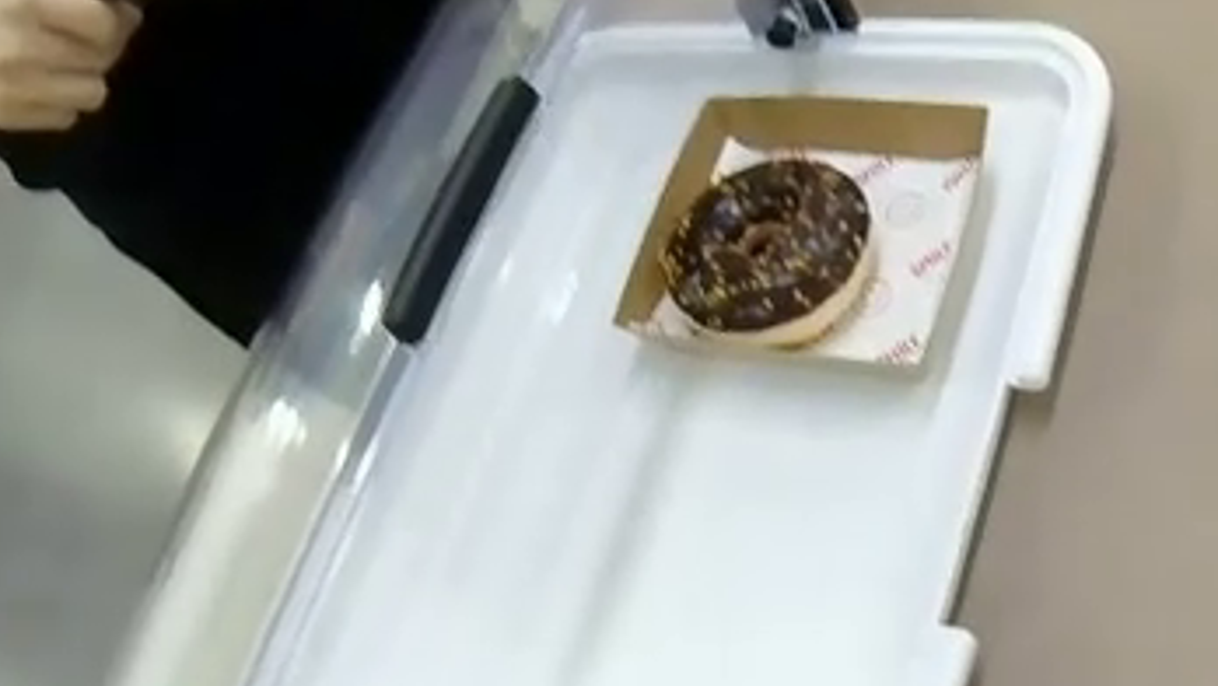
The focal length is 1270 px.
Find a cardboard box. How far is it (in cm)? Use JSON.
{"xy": [911, 155], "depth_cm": 56.5}
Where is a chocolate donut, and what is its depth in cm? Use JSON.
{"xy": [761, 260], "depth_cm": 52.9}
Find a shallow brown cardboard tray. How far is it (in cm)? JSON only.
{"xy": [771, 124], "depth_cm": 59.0}
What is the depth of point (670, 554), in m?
0.516
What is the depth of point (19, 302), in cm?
249.2
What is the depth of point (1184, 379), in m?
0.478
